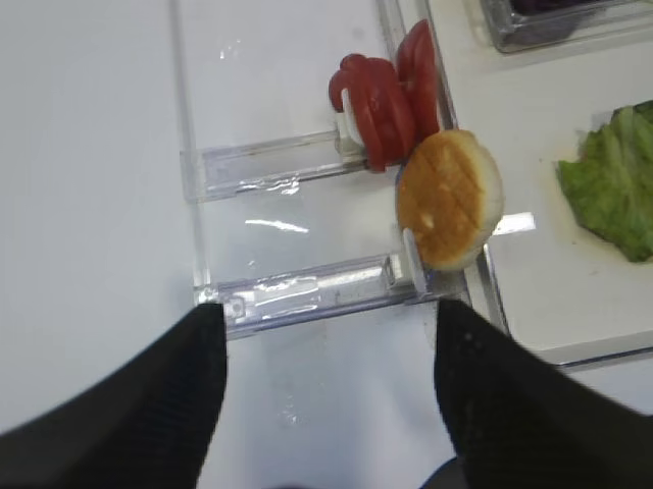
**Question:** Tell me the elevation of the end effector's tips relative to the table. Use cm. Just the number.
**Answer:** 22.7

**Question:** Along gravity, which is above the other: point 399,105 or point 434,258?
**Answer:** point 399,105

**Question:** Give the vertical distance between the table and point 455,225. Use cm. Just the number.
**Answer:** 5.8

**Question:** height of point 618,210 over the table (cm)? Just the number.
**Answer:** 2.3

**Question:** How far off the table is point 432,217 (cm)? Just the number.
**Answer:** 4.3

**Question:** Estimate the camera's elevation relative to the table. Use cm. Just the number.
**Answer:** 35.1

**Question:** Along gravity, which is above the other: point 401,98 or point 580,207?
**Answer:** point 401,98

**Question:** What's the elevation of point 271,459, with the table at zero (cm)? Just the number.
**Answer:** 0.0

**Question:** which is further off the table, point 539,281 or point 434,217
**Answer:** point 434,217

